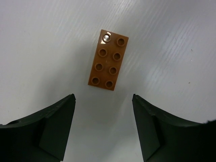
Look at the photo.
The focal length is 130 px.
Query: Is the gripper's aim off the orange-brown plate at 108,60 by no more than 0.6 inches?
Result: no
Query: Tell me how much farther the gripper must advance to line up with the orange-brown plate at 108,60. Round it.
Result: 0.03 metres
